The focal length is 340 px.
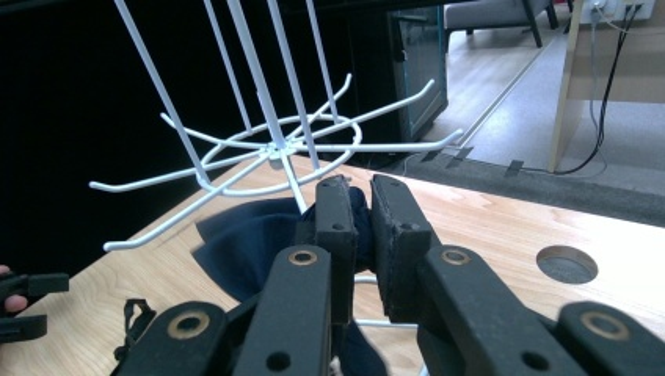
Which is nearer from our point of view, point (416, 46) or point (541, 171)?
point (541, 171)

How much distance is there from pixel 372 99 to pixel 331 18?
1.223ft

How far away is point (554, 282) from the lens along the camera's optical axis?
1.031 feet

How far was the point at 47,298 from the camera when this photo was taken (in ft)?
1.517

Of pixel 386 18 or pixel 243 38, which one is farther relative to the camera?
pixel 386 18

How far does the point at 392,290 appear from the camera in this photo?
3.17 inches

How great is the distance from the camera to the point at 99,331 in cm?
39.2

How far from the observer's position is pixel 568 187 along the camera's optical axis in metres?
1.337

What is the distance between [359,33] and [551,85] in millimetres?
1468

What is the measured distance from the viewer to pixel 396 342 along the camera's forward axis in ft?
0.988

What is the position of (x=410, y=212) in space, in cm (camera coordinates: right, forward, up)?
(1.9, 8.4, -0.6)

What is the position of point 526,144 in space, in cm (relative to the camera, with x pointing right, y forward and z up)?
(93.1, 162.4, 20.4)

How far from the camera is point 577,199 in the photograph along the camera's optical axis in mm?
1271

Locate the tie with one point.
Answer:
(251, 243)

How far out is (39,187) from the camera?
803mm

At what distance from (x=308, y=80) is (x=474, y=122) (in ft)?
3.388

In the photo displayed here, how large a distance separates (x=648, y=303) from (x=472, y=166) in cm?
138.1

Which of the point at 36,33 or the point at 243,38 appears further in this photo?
the point at 36,33
